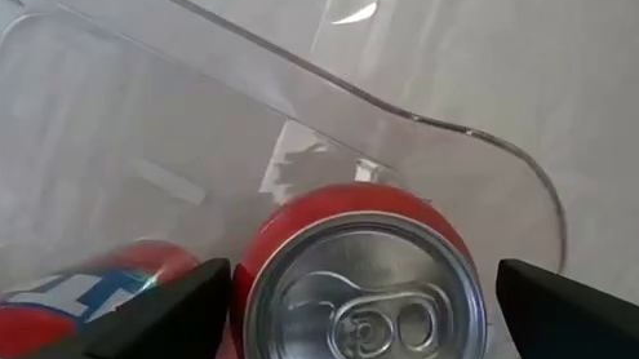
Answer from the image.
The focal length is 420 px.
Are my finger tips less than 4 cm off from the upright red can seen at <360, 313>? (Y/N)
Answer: Y
